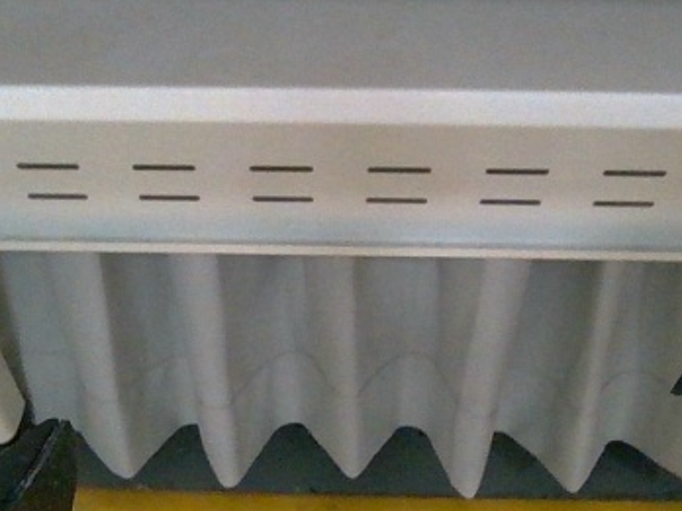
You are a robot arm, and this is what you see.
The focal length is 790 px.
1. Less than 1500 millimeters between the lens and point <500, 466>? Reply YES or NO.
YES
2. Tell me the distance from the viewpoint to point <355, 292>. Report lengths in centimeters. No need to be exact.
Around 70 centimeters.
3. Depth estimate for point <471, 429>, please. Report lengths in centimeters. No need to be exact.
Maybe 75 centimeters.
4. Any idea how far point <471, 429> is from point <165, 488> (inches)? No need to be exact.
Just about 13 inches.
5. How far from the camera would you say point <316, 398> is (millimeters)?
It's roughly 791 millimeters from the lens.
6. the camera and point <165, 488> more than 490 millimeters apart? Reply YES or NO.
YES
